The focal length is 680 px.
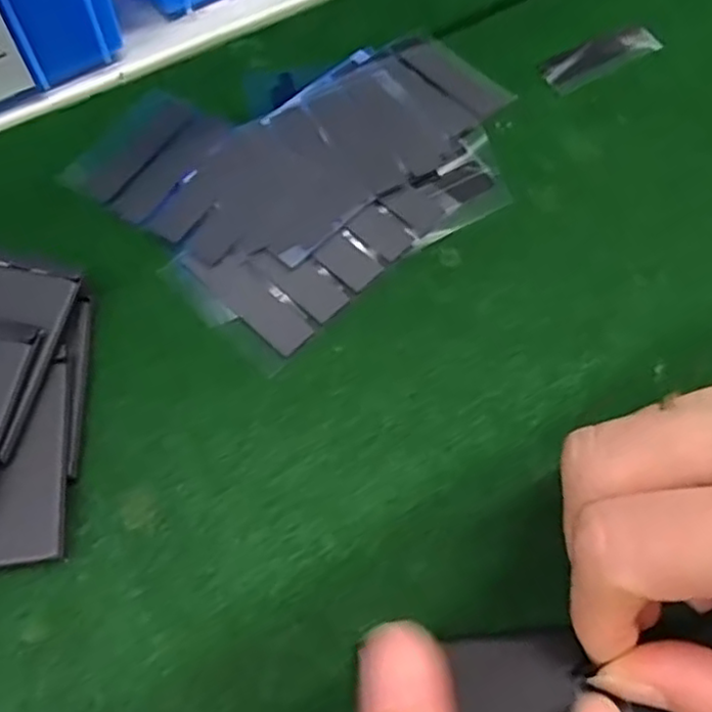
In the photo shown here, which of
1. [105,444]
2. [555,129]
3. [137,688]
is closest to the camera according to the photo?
[137,688]

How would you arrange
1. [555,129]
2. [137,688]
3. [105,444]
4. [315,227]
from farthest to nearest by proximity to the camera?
[555,129] > [315,227] > [105,444] > [137,688]

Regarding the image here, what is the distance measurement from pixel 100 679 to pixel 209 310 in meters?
0.101

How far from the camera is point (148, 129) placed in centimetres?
23.5

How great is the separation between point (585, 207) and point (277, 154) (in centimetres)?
10.4

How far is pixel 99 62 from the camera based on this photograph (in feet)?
0.780

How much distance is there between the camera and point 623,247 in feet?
0.719

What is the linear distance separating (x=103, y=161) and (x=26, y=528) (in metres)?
0.123

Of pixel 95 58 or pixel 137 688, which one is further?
pixel 95 58

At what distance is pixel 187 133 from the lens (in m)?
0.234

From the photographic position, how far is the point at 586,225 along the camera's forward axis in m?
0.222

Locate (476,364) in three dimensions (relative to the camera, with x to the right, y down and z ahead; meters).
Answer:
(0.035, 0.003, 0.199)

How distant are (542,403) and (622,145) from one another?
10.5 centimetres

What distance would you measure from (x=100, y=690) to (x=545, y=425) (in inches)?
5.18

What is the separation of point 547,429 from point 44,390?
0.454ft

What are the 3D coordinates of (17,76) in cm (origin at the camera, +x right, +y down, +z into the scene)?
(-11.2, -9.3, 22.5)

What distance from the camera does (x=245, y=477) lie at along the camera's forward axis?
18.3 cm

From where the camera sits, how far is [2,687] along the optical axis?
0.161 meters

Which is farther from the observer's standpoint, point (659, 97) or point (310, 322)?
point (659, 97)

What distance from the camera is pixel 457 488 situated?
0.598 ft

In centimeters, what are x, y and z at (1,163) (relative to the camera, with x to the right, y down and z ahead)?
(-11.9, -6.5, 22.9)

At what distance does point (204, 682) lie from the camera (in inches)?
6.33

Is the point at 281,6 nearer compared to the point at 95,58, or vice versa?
the point at 95,58
